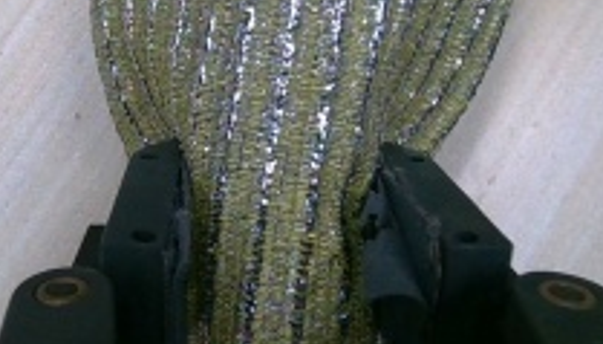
[request] How far off is the soft green-and-silver striped scrubbing sponge @ (315, 1) from whoever took this picture?
A) 87 mm
B) 51 mm
[reply] A
[request] The spot at pixel (240, 296) — depth?
A) 502 mm
B) 90 mm
C) 284 mm
D) 160 mm
[reply] B
[request] Is the camera closer to the spot at pixel (160, 316) than to the spot at pixel (448, 13)?
A) Yes
B) No
[reply] A
[request] Verify: the spot at pixel (93, 169) has smaller depth from the camera than the spot at pixel (240, 111).
A) Yes
B) No
[reply] B
[request] How much distance separates the camera from the spot at pixel (229, 180)?
A) 90 mm
B) 28 mm
C) 15 mm
D) 50 mm
[reply] A
[request] How far from the camera would you say the spot at pixel (590, 247) is?
A) 133 mm
B) 278 mm
[reply] A
